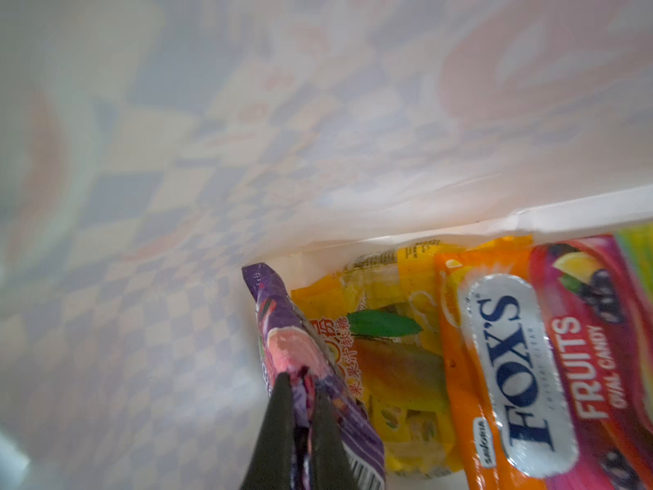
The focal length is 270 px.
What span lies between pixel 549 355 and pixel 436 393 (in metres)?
0.069

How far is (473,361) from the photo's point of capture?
0.552ft

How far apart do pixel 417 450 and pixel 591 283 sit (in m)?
0.139

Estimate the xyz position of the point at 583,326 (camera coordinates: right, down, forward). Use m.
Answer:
(0.133, 0.039, 0.147)

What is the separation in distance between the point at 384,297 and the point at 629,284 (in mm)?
131

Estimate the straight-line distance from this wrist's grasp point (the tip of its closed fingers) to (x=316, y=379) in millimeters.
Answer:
8

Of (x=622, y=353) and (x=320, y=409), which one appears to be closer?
(x=320, y=409)

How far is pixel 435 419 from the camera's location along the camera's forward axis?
18.1 centimetres

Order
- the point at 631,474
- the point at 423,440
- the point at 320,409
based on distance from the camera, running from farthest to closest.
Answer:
1. the point at 423,440
2. the point at 631,474
3. the point at 320,409

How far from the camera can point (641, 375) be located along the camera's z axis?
13.5cm

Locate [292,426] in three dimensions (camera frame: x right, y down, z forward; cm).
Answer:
(-0.9, 4.3, 6.9)

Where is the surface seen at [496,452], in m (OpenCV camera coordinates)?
(0.096, 0.110, 0.157)

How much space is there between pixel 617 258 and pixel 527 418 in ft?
0.299

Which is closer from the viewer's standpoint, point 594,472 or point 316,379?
point 316,379

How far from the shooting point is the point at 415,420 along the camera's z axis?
0.613 ft

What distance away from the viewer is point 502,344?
16.1cm

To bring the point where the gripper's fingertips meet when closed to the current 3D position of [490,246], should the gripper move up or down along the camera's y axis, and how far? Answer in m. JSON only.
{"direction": "up", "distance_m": 0.050}

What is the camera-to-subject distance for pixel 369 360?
213 millimetres

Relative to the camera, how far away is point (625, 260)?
146 mm

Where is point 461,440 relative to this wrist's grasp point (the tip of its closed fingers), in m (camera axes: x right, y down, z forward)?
(0.086, 0.059, 0.074)

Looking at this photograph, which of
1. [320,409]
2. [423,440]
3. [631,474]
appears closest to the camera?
[320,409]

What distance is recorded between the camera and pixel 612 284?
145mm

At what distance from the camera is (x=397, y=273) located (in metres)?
0.210

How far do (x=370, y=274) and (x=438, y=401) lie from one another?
9.3 cm

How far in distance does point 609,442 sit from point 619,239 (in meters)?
0.094

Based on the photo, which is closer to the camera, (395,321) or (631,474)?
(631,474)
